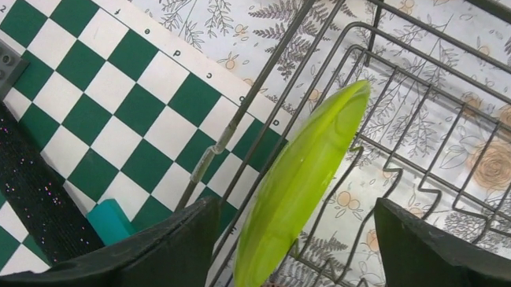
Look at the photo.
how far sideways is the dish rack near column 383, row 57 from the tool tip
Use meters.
right 0.076 m
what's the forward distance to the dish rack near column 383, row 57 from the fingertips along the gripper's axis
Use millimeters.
177 mm
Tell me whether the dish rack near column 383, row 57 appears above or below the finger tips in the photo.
above
